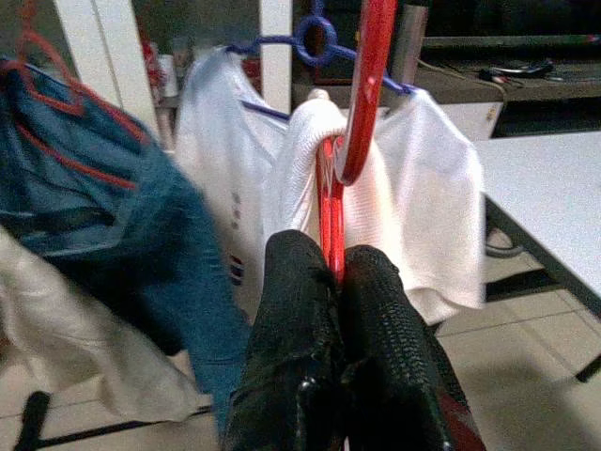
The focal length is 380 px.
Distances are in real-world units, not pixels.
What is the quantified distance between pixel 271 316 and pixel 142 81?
824 millimetres

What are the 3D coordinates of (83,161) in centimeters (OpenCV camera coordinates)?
(-19.9, -5.4, 34.8)

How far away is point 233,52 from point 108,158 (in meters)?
0.159

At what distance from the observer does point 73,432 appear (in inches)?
33.02

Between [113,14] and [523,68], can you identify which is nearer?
[113,14]

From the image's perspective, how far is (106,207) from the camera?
389 millimetres

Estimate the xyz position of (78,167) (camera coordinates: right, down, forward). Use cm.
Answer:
(-20.9, -5.0, 35.8)

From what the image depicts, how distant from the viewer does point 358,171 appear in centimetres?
7.9

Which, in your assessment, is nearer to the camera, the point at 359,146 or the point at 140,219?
the point at 359,146

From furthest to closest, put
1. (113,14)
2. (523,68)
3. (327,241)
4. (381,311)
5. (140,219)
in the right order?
(523,68), (113,14), (140,219), (327,241), (381,311)

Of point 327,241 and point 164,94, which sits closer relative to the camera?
point 327,241

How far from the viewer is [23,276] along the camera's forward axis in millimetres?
294

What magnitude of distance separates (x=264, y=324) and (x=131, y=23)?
0.799 m

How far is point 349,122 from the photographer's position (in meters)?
0.069

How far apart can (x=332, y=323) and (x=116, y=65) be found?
2.718ft

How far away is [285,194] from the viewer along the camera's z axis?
12.6 cm

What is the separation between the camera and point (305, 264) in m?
0.077

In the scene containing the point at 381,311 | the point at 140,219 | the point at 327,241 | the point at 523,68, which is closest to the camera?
the point at 381,311

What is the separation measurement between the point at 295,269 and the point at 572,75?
1.294 m

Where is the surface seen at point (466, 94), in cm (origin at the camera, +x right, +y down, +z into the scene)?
(41.4, -31.5, 94.6)

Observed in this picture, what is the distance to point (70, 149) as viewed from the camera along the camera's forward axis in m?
0.349

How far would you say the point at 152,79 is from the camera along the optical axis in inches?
30.89

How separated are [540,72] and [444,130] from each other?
0.967m
